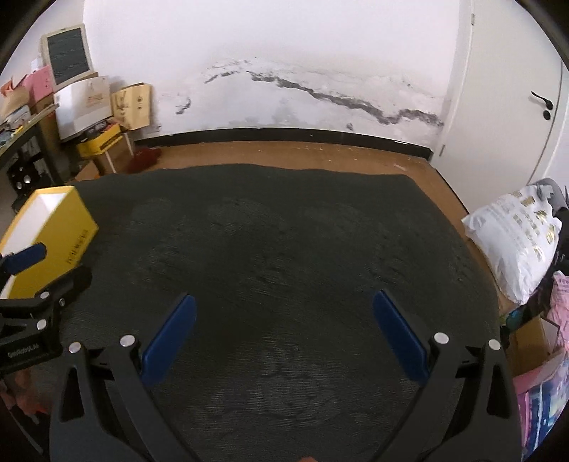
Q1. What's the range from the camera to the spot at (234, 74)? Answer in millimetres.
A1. Around 1115 millimetres

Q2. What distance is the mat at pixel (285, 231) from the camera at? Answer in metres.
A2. Around 0.320 metres

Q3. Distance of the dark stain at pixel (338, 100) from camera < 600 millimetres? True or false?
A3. False

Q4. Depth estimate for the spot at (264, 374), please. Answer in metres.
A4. Around 0.189 metres

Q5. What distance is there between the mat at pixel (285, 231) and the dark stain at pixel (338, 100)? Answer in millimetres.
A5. Around 1345 millimetres

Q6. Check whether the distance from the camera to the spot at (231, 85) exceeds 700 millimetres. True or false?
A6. True

